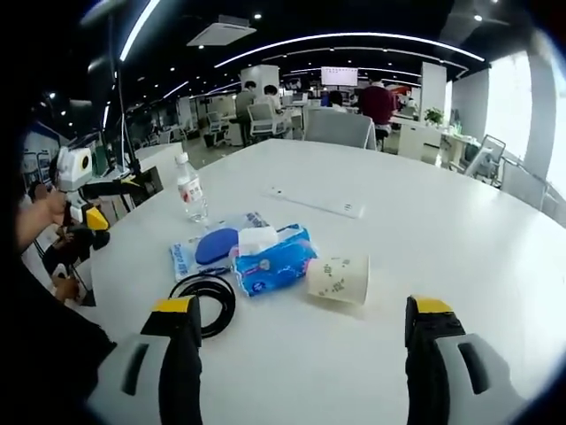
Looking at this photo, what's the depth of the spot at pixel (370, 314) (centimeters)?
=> It's roughly 23.7 cm from the lens.
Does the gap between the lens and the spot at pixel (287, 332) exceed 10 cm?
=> yes
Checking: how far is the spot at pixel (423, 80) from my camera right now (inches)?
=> That's 119.4 in.
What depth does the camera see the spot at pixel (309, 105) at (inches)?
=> 131.2 in, roughly.
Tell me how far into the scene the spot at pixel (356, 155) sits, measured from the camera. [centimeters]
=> About 81.8 cm.
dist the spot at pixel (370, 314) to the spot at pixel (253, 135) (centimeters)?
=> Just about 330.3 cm.
